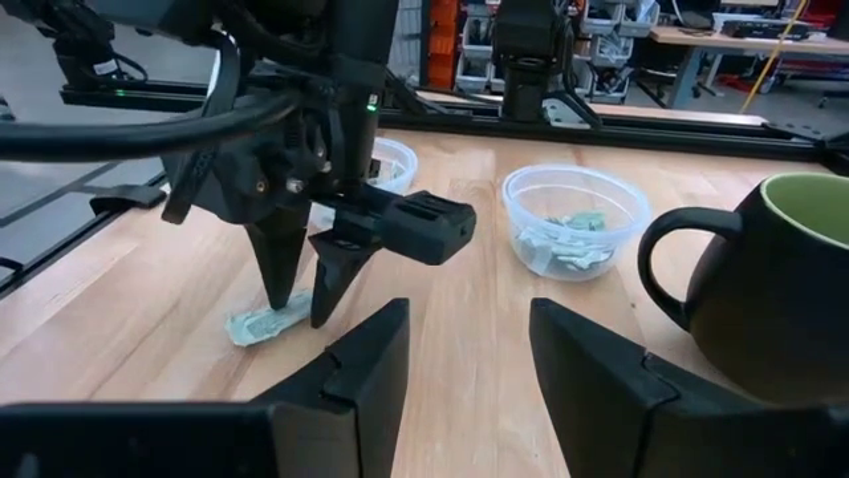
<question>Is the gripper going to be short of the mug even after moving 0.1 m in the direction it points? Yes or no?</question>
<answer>no</answer>
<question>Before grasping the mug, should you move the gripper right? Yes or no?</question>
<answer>yes</answer>
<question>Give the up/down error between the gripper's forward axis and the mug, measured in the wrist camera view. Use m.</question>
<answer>down by 0.048 m</answer>
